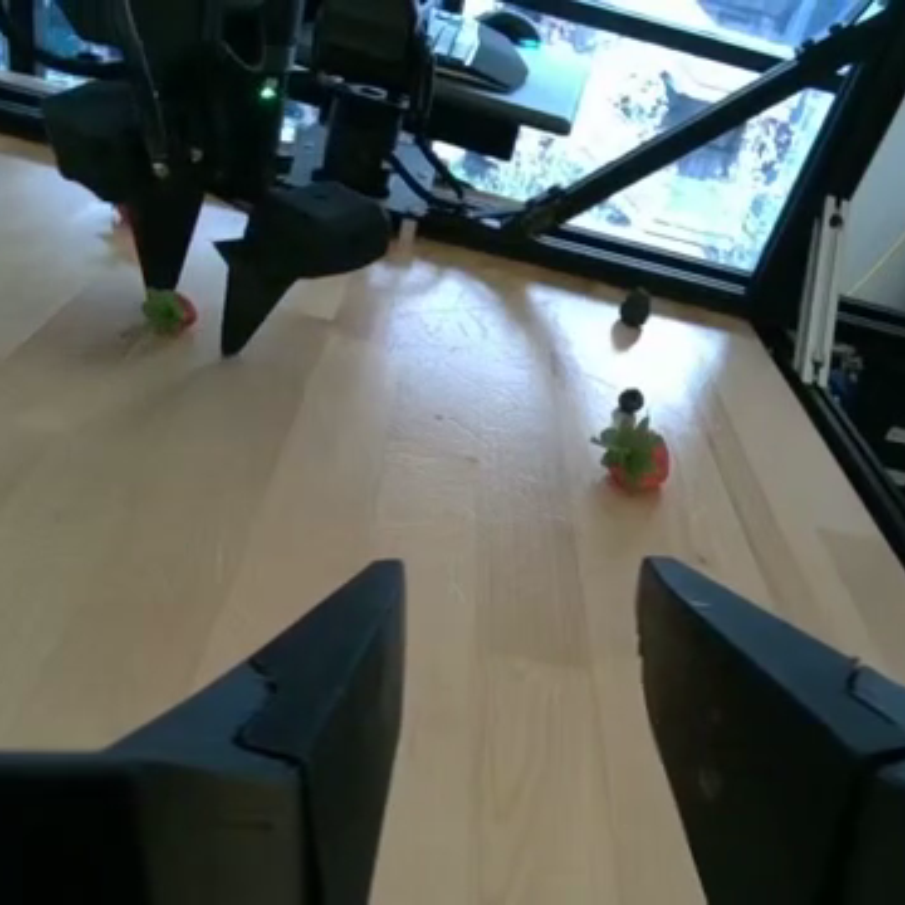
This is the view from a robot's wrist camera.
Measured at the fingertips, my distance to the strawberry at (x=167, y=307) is 395 millimeters.
